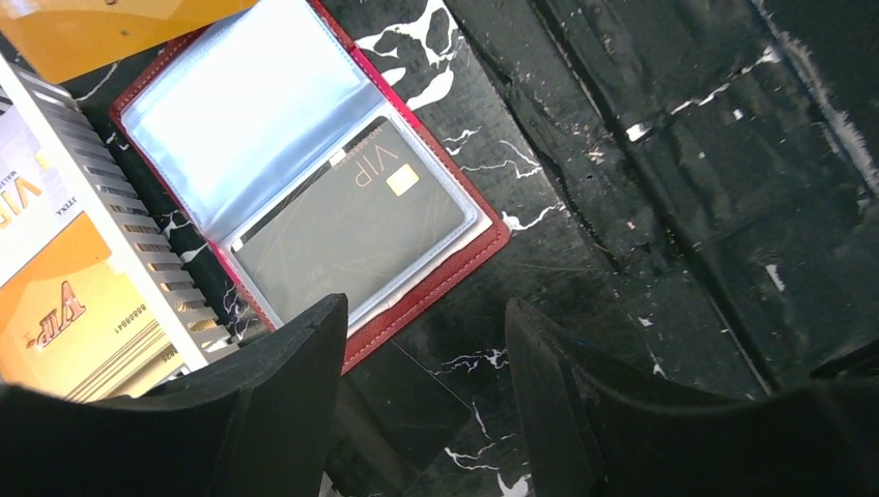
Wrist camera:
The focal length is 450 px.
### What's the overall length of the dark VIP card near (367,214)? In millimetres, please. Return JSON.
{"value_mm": 86}

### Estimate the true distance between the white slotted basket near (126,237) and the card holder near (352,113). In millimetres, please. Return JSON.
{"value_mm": 96}

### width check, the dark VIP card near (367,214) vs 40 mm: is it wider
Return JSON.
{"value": true}

